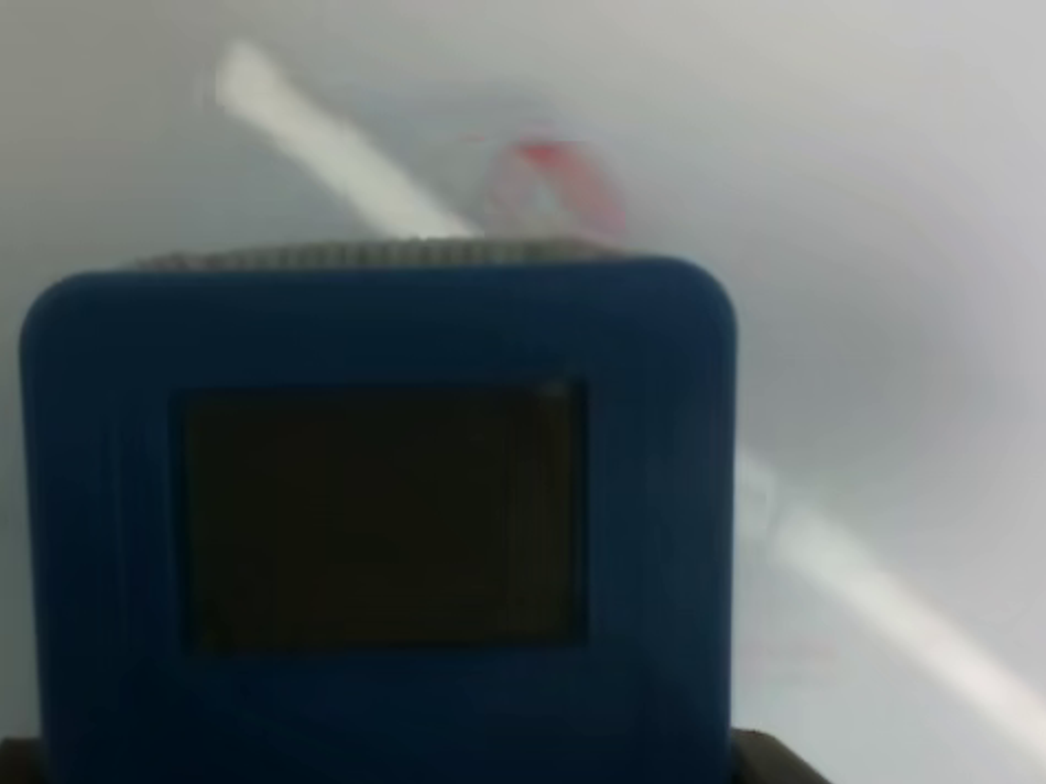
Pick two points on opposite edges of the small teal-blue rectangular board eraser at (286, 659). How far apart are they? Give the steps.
Actual size ~ 5.1 cm
Endpoints: (41, 662), (728, 656)
Size in the image = sqrt((728 - 41)**2 + (662 - 656)**2) = 687 px
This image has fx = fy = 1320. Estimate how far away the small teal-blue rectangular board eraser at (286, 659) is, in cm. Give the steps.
Depth = focal length * actual size / size in the image = 1320 * 5.1 / 687 = 9.8 cm
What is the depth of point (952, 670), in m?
0.139
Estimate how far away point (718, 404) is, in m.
0.097
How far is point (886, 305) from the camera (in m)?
0.133
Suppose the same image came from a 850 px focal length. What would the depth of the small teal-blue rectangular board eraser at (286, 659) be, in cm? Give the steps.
Depth = focal length * actual size / size in the image = 850 * 5.1 / 687 = 6.3 cm
